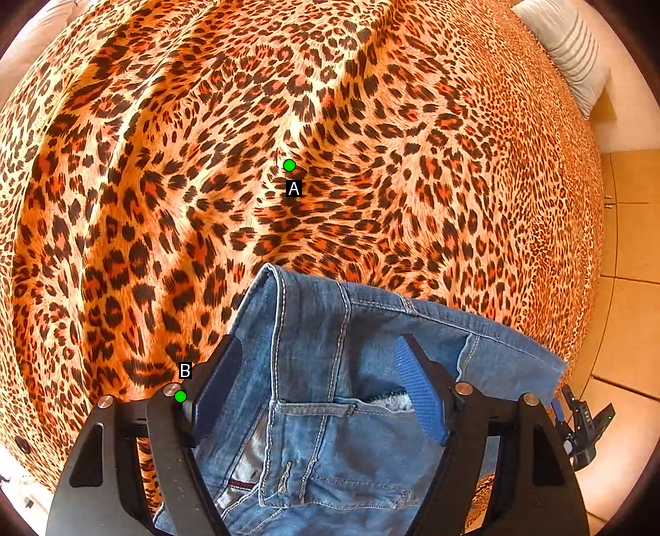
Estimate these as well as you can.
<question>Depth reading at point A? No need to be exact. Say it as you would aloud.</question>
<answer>One hundred thirty-three millimetres</answer>
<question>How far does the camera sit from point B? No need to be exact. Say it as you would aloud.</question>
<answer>Sixty-two millimetres</answer>
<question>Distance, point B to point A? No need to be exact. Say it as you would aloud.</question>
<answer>One hundred twenty-three millimetres</answer>
